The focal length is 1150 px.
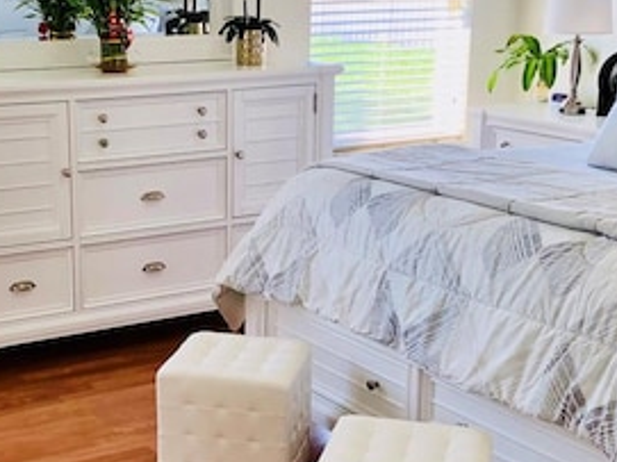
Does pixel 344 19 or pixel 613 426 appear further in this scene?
pixel 344 19

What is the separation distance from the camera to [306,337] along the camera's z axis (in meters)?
3.53

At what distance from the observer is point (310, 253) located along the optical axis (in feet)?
11.1

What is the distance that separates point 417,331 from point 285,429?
43cm

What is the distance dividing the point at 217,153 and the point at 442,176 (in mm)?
1302

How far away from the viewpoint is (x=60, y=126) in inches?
157

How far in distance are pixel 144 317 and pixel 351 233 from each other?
1318 mm

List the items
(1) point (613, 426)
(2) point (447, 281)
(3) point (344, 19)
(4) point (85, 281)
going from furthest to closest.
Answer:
1. (3) point (344, 19)
2. (4) point (85, 281)
3. (2) point (447, 281)
4. (1) point (613, 426)

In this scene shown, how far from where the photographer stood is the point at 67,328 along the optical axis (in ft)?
13.5

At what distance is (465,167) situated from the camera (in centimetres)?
346

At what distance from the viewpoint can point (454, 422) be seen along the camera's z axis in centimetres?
301

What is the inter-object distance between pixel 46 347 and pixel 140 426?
0.87 meters

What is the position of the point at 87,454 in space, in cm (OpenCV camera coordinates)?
(-66, 67, 341)

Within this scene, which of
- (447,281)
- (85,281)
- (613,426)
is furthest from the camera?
(85,281)

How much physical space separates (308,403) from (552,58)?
2.51 meters

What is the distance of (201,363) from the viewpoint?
307 cm

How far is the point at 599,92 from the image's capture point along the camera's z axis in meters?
4.78

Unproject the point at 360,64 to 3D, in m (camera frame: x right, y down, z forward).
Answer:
(0.23, -0.75, 5.32)

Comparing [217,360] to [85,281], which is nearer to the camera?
[217,360]

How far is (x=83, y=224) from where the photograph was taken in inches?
161

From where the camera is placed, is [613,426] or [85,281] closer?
[613,426]

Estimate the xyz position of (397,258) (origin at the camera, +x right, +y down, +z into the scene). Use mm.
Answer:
(233, 74, 3088)

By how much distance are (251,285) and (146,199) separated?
0.86 meters
